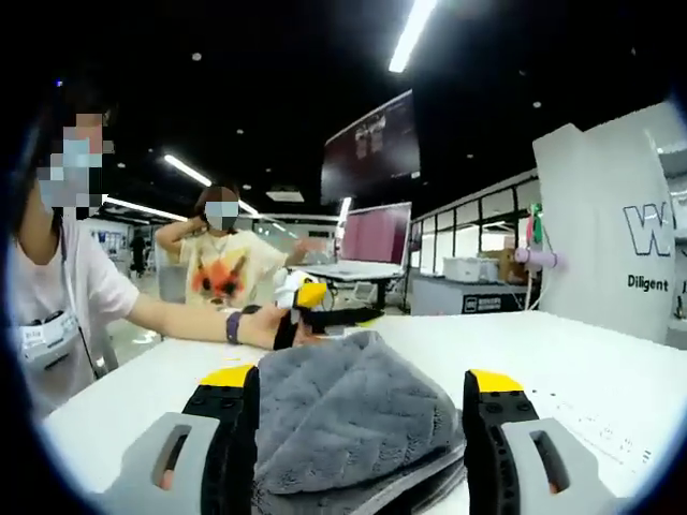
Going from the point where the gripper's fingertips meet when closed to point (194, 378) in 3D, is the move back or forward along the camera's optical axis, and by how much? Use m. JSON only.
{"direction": "forward", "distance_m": 0.150}

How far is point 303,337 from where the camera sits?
0.366 m

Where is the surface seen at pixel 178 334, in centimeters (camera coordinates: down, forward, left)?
(15.3, 39.7, 42.1)

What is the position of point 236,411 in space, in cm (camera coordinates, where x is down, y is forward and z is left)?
(5.5, 6.6, 4.6)

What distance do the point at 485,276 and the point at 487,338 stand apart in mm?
2080

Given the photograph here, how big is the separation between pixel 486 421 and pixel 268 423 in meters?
0.201

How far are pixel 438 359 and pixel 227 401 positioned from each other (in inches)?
17.85

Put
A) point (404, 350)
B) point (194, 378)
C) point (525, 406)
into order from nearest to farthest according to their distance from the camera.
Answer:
point (525, 406) < point (194, 378) < point (404, 350)

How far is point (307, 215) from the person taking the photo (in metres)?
5.093

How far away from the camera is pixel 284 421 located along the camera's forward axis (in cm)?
18.2

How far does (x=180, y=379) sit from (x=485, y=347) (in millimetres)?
659

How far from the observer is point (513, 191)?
10.153 feet

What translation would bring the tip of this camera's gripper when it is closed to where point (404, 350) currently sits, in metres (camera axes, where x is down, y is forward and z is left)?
(0.141, 0.392, -0.103)

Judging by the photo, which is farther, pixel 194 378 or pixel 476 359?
pixel 476 359

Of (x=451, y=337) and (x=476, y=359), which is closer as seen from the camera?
(x=476, y=359)

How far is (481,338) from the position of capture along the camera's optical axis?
0.567 metres

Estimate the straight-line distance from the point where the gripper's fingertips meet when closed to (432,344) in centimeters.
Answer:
48.5

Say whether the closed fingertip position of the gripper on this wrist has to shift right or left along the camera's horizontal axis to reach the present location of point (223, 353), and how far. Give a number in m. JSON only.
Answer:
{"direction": "left", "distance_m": 0.294}

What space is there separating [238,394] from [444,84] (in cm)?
249.6

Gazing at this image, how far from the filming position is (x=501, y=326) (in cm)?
68.5

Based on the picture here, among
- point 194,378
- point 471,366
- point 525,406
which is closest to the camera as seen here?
point 525,406

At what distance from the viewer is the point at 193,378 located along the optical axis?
10.84 inches

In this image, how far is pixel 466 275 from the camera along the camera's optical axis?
220.5 cm

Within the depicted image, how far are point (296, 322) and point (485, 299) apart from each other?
2.202m

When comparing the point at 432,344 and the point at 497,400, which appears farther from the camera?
the point at 432,344

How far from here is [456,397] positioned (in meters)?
0.269

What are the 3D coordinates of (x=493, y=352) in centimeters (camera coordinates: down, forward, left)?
(19.6, 44.1, -32.1)
